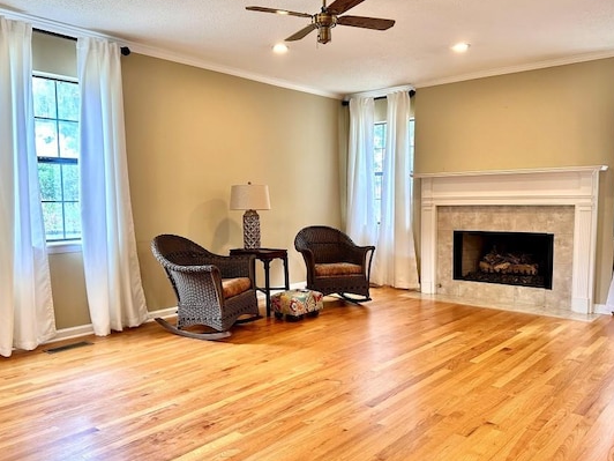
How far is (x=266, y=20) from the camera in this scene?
4.22 m

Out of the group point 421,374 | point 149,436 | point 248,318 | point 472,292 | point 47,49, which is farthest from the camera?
point 472,292

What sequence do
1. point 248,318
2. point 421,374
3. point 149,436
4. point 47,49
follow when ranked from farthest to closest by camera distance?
point 248,318 > point 47,49 > point 421,374 > point 149,436

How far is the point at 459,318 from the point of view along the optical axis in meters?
5.18

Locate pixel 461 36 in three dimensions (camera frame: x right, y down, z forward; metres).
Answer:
(1.40, -1.77, 4.70)

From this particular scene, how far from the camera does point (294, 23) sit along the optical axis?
4315 millimetres

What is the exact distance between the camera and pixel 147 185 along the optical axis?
5042mm

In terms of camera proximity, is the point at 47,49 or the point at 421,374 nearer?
the point at 421,374

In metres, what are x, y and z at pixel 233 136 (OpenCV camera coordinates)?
(-0.85, -1.08, 5.87)

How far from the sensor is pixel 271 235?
21.0 ft

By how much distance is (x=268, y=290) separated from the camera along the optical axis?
5339 millimetres

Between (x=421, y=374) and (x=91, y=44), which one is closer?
(x=421, y=374)

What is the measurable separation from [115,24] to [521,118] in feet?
14.3

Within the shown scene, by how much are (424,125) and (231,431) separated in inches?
198

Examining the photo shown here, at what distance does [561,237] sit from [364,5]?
11.2ft

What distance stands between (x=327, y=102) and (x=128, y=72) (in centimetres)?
305

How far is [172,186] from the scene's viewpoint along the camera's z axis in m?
5.27

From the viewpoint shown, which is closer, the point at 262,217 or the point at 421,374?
the point at 421,374

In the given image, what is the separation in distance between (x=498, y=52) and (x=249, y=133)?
2.82m

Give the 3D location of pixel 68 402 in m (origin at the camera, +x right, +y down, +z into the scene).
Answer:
(-1.43, 1.03, 3.00)

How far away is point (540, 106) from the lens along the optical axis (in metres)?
5.71

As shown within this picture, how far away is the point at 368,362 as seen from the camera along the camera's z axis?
3739mm

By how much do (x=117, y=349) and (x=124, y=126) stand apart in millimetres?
2045
